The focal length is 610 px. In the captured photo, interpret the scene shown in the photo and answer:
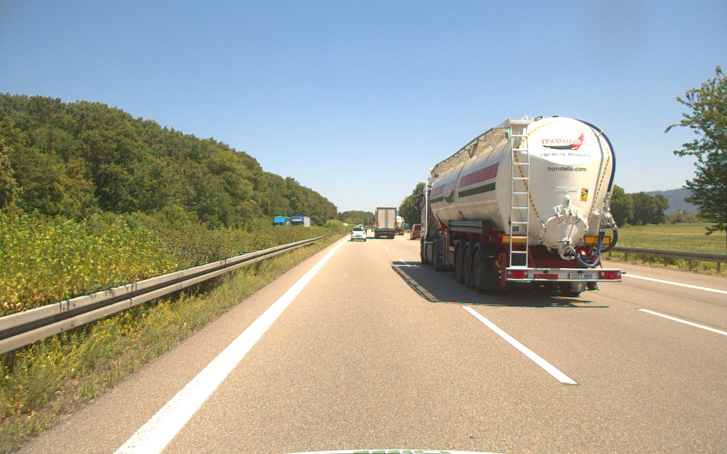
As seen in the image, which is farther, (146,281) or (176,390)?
(146,281)

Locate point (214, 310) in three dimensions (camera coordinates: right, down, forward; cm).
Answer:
(-258, 138, 1016)

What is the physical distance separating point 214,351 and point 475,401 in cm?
353

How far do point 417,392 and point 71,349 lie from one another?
3.21m

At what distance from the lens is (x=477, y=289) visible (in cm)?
1485

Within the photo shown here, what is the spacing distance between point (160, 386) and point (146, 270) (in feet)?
11.6

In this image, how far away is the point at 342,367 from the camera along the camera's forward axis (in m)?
6.72

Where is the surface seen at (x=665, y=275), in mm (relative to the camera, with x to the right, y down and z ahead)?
(10113, 1696, 20924)

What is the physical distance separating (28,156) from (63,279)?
256ft

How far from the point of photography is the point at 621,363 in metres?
7.08

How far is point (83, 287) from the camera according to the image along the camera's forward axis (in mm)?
6629

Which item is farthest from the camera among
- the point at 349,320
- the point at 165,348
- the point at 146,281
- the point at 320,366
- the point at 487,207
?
the point at 487,207

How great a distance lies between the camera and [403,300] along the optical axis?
42.3ft

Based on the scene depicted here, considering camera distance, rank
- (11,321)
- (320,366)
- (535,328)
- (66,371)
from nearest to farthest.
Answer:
1. (11,321)
2. (66,371)
3. (320,366)
4. (535,328)

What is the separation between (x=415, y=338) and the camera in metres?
8.43

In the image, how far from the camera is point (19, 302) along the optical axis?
17.8 feet

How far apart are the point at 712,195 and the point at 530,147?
78.7 ft

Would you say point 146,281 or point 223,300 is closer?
point 146,281

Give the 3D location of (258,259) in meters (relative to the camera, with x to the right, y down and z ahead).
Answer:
(-3.35, 1.05, 18.45)

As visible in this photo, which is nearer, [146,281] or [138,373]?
[138,373]

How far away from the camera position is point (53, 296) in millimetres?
5995

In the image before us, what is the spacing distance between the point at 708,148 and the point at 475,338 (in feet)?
86.1

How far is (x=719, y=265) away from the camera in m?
25.9
